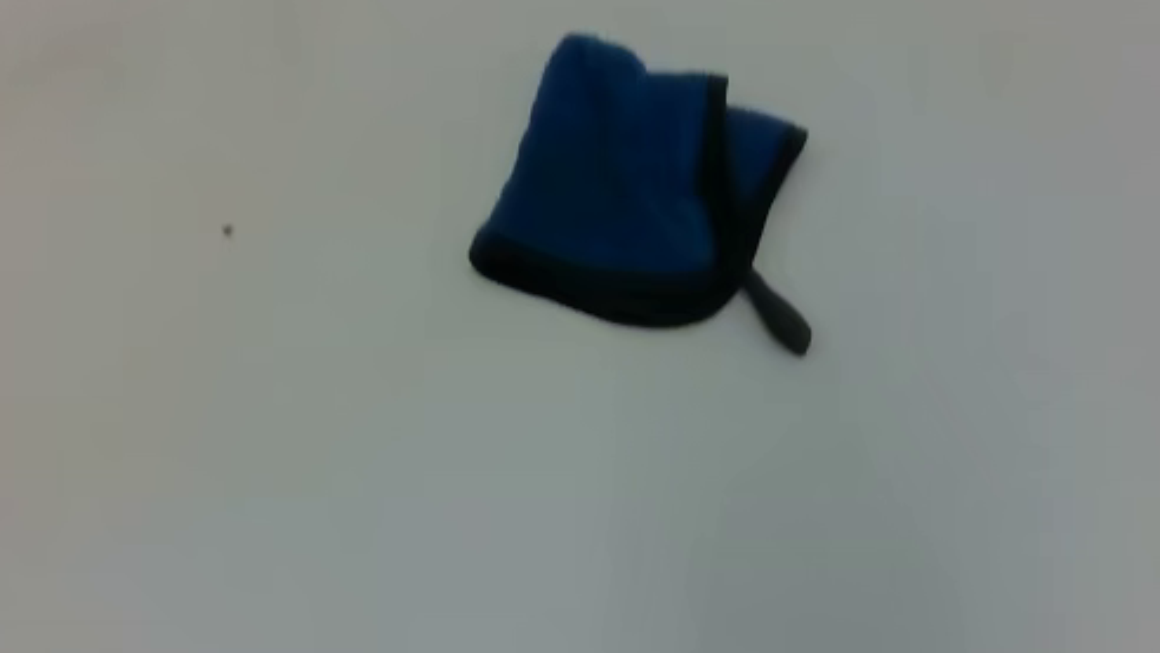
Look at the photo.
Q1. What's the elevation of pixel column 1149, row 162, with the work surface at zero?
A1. 0.0cm.

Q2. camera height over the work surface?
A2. 46.6cm.

